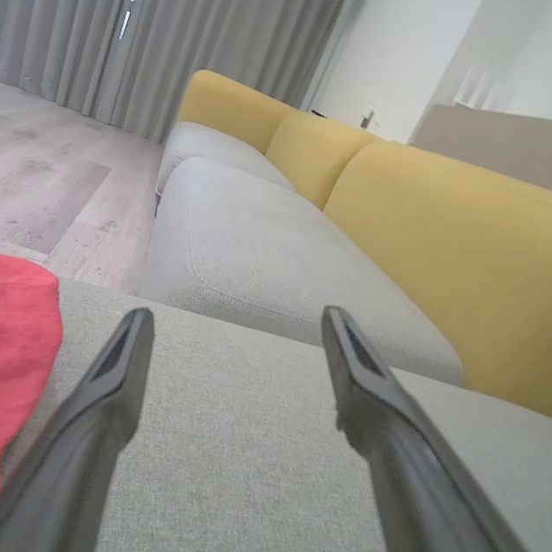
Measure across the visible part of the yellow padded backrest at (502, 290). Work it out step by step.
True span ≈ 40.9 cm
Endpoints: (466, 374), (546, 190)
Span in pixels = √((546 − 466)² + (374 − 190)²) = 201 px
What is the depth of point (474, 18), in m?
1.665
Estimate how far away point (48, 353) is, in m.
0.232
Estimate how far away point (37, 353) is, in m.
0.225
